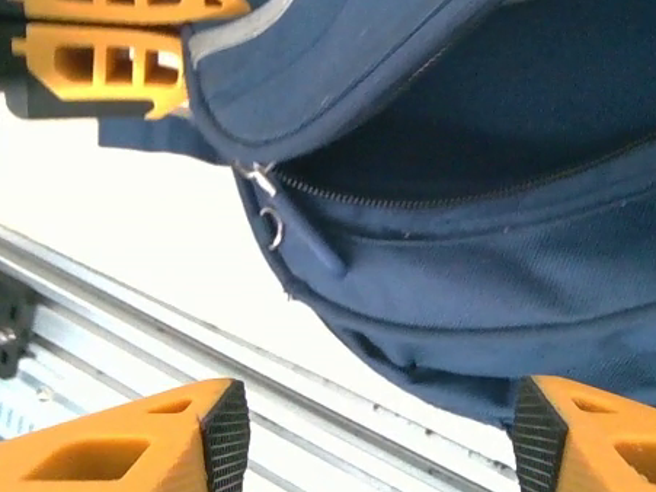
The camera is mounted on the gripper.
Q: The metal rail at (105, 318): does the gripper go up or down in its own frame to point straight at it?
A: down
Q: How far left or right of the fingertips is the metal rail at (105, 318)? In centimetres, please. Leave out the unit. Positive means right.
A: -19.1
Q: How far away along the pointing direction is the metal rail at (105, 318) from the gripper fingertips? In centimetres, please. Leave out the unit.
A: 24.1
